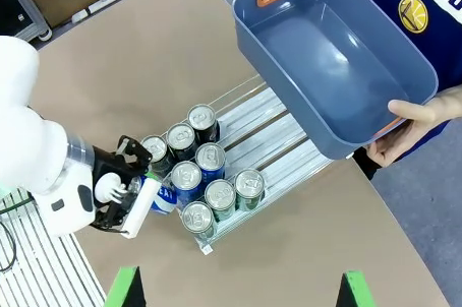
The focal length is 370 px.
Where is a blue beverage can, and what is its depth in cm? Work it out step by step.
Location: (211, 155)
Endpoints: (206, 143), (217, 178)
Size in pixels = √((217 - 206)² + (178 - 143)²) = 37 px
Physical size ≈ 6.4 cm
Depth = focal length · physical size / size in pixels = 370 · 6.4 / 37 = 64.0 cm
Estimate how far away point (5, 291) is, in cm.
82.4
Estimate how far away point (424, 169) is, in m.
1.691
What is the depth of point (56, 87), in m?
0.827
